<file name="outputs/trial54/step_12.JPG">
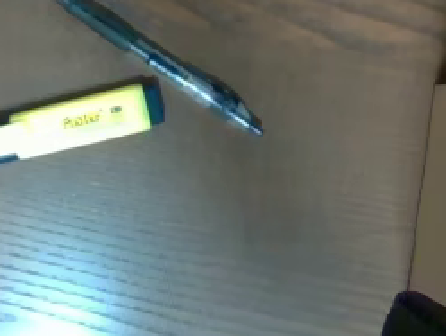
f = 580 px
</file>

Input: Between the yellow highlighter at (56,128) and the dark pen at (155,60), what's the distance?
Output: Going straight from the yellow highlighter at (56,128) to the dark pen at (155,60) covers 6.6 cm.
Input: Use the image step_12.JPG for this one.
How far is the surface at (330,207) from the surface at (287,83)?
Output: The real-world distance between the surface at (330,207) and the surface at (287,83) is approximately 7.5 cm.
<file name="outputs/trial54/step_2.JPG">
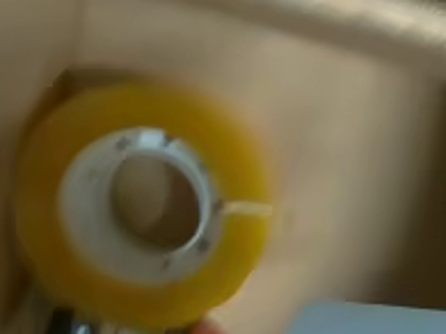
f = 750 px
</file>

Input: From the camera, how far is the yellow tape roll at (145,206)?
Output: Relative to the camera, the yellow tape roll at (145,206) sits at a depth of 18.4 cm.
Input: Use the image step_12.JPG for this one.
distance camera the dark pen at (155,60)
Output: The dark pen at (155,60) appears at a camera distance of 31.7 cm.
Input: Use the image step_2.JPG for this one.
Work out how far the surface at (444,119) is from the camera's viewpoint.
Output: From the look of it, the surface at (444,119) is 17.6 cm from the camera.
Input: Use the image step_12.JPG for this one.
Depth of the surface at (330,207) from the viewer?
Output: The scene depth at the surface at (330,207) is 35.4 cm.
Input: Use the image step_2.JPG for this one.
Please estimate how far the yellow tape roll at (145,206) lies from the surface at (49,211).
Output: The distance from the yellow tape roll at (145,206) to the surface at (49,211) is 2.0 cm.
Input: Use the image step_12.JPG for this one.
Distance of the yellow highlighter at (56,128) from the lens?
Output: Looking through the camera, the yellow highlighter at (56,128) is about 30.5 cm away.
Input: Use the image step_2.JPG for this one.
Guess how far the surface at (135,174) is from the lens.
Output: The surface at (135,174) has a depth from the camera of 18.2 cm.
